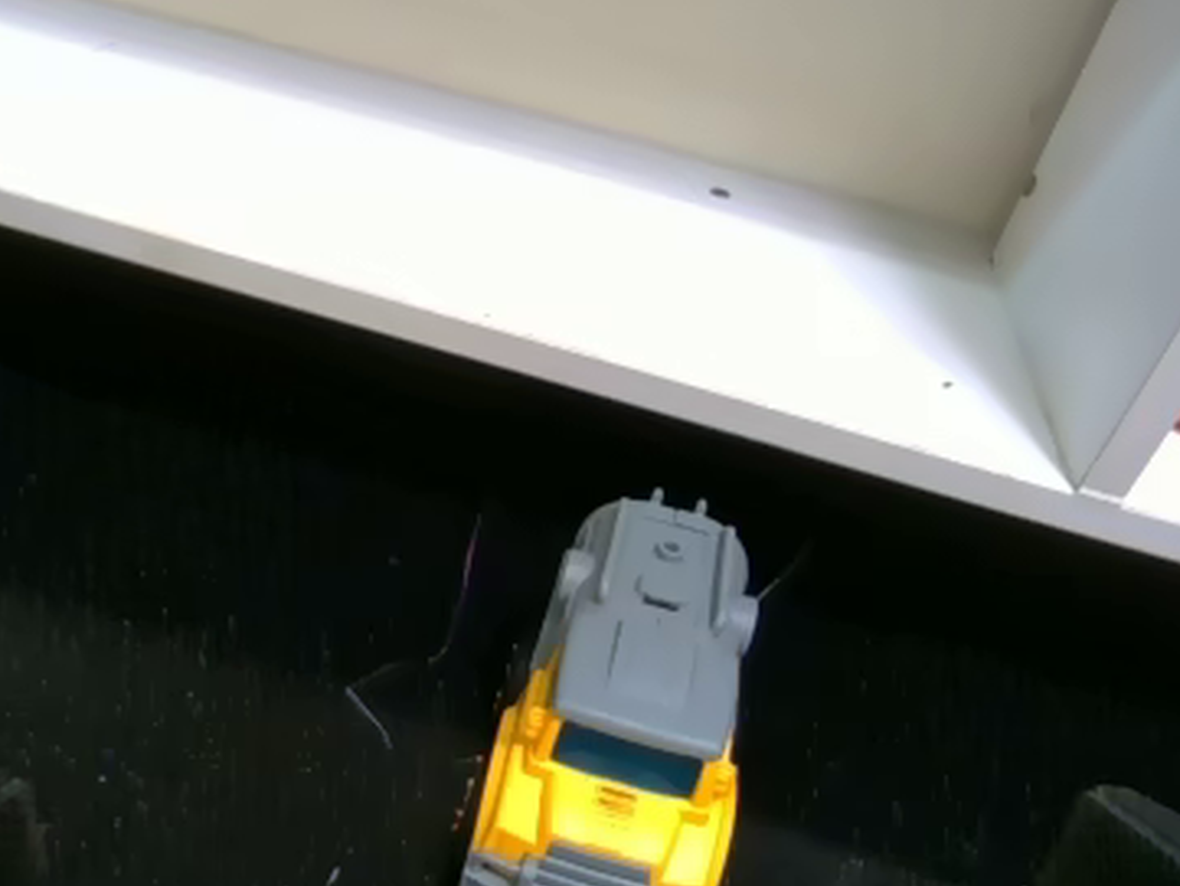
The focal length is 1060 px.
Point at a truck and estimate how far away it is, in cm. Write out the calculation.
Position in the image: (612, 740)
Opposite edges: (521, 692), (729, 747)
Apparent size = √((729 - 521)² + (747 - 692)²) = 215 px
Physical size ≈ 5.1 cm
Distance = focal length · physical size / apparent size = 1060 · 5.1 / 215 = 25.1 cm
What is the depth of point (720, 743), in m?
0.227
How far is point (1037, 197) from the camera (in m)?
0.388
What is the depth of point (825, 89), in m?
0.421
